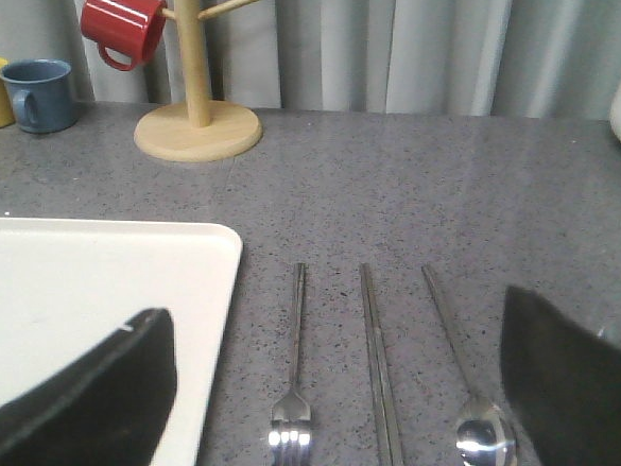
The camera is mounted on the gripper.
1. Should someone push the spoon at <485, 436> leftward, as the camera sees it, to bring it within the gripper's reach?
yes
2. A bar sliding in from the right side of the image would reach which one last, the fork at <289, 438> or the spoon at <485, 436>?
the fork
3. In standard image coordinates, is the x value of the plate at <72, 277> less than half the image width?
yes
